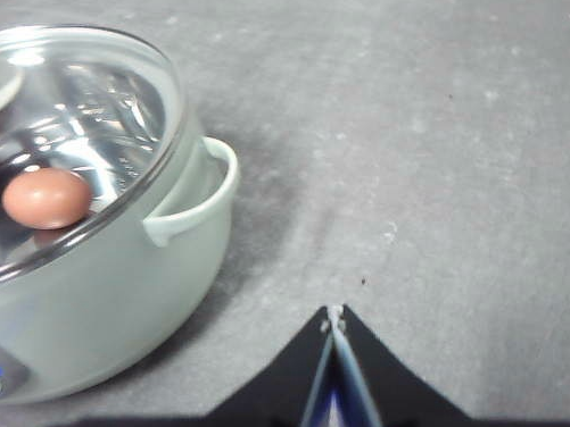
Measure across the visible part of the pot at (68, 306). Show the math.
Actual size ≈ 24.3 cm
Opposite edges: (100, 28), (100, 382)
Size in the image = 382 − 28 = 354 px
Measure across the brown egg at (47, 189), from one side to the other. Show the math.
Actual size ≈ 4.1 cm
Opposite edges: (47, 168), (47, 228)
Size in the image = 228 − 168 = 60 px
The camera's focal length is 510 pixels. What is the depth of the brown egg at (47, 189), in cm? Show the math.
Distance from the camera = focal length × actual size ÷ size in the image = 510 × 4.1 ÷ 60 = 34.9 cm
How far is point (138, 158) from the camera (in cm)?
39.7
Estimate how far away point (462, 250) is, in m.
0.39
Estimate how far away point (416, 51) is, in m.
0.57
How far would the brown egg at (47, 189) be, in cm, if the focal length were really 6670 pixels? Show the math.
Distance from the camera = focal length × actual size ÷ size in the image = 6670 × 4.1 ÷ 60 = 455.8 cm
